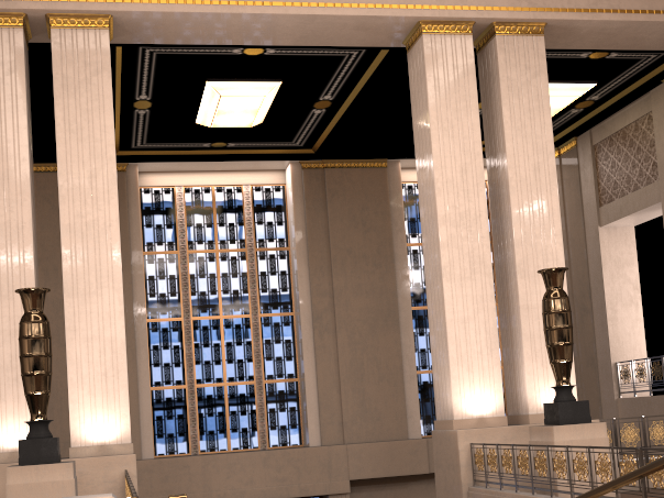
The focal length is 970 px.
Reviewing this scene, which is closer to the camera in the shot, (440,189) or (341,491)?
(440,189)

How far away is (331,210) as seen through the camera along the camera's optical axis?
19470mm

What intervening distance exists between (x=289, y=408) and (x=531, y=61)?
8852 millimetres

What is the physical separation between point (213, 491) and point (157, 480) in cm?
105

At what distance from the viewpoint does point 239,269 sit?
1950 cm

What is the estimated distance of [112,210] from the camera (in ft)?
38.7

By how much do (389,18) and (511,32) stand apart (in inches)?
68.5

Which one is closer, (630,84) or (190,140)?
(630,84)

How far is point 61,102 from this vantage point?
39.1 feet

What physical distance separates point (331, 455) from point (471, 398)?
643 centimetres

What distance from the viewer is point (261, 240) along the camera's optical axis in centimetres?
1971

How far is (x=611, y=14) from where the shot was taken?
537 inches

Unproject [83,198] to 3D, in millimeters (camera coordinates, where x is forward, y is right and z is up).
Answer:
(11747, -3009, 603)

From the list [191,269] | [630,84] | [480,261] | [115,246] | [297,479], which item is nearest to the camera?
[115,246]

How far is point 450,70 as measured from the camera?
517 inches

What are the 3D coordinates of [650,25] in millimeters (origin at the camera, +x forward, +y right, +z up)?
(13944, 4431, 3084)

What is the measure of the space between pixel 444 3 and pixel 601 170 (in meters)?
6.75

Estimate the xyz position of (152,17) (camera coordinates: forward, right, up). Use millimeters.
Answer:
(12364, -2246, 2874)

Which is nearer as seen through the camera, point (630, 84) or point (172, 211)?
point (630, 84)

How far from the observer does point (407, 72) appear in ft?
49.2

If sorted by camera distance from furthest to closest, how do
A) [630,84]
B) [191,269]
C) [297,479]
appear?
[191,269]
[297,479]
[630,84]

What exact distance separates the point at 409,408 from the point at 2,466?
32.7ft

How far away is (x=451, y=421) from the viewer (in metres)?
12.3
